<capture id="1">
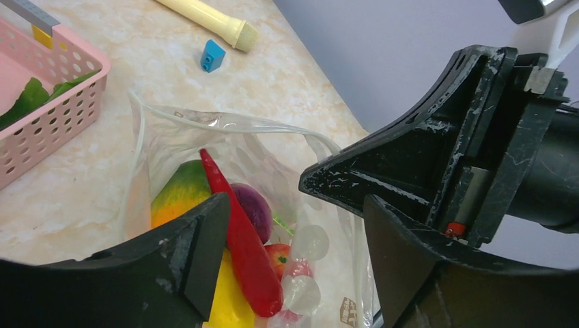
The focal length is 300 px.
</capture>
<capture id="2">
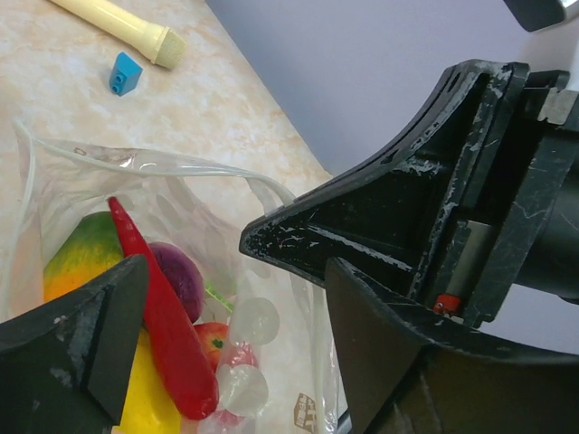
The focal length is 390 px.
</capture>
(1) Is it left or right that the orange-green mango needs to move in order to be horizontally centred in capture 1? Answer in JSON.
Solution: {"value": "right"}
